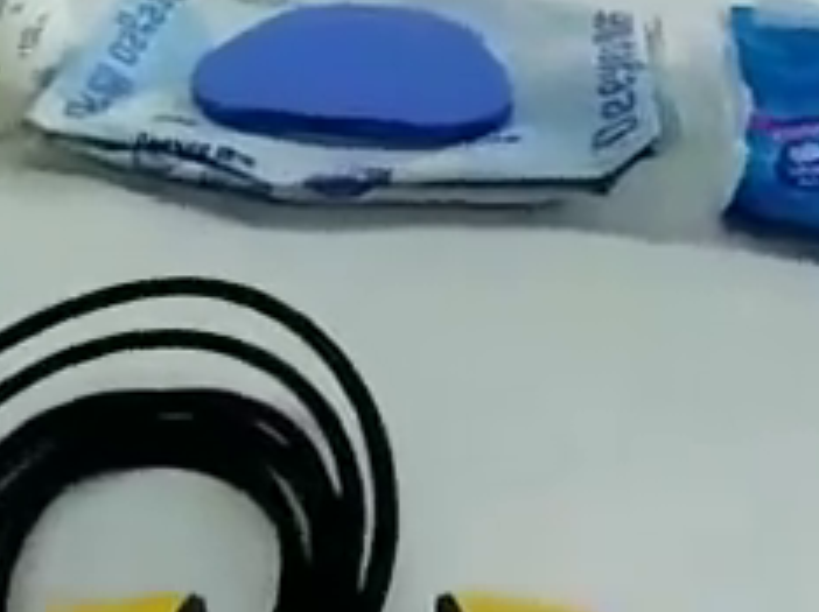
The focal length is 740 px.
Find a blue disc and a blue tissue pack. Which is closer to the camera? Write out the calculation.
Blue disc: at (393, 78), depth ≈ 24.8 cm
Blue tissue pack: at (579, 117), depth ≈ 22.4 cm
Comparison: 22.4 < 24.8
Closer: blue tissue pack
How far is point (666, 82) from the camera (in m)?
0.25
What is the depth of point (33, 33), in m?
0.25
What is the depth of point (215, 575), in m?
0.15
